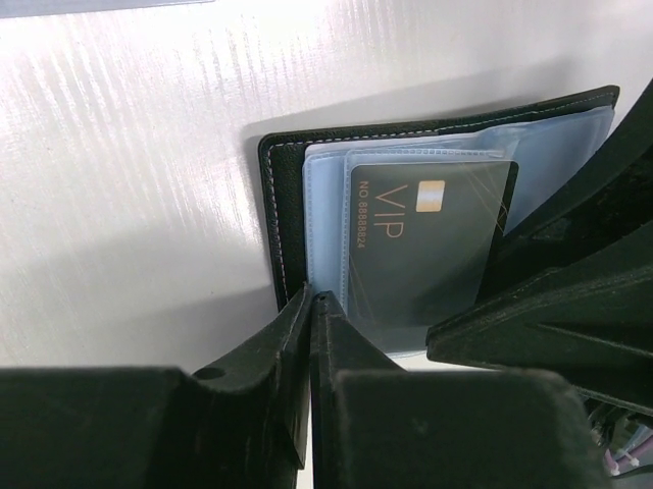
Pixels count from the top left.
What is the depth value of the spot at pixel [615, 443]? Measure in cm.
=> Around 39.2 cm
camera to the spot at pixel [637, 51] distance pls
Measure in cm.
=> Around 21.3 cm
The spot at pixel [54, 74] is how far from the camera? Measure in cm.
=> Around 9.7 cm
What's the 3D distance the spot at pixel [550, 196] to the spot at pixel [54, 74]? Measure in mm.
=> Around 163 mm
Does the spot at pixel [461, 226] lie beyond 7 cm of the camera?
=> Yes
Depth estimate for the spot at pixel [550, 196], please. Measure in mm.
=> Around 152 mm
